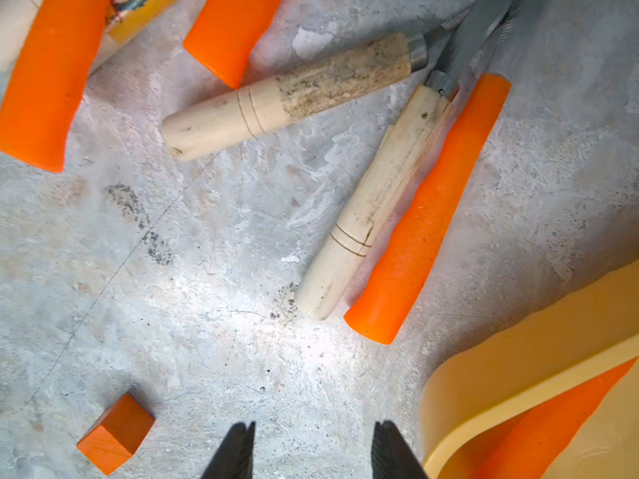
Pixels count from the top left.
The forward distance from the fingertips along the gripper's pointing direction to the small orange cube @ (x=116, y=432) is 3.7in.
For the fingers to line up with the small orange cube @ (x=116, y=432), the hand should shift 4.9in to the left.
